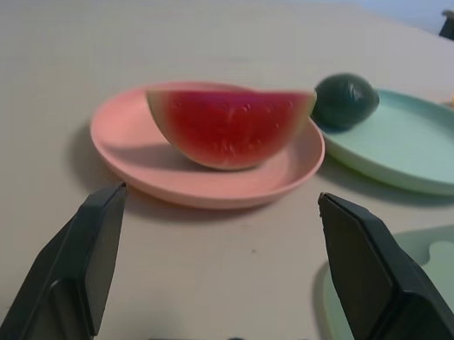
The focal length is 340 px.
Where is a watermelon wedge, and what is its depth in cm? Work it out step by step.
Location: (227, 130)
Edge pixels: (161, 130), (298, 130)
Size in the image = 298 - 161 = 137 px
True size: about 9.9 cm
Depth = focal length * true size / size in the image = 340 * 9.9 / 137 = 24.6 cm
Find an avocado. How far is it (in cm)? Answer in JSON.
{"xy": [346, 98], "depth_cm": 32.1}
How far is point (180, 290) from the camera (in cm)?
18.2
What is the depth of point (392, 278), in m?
0.078
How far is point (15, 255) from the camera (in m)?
0.195
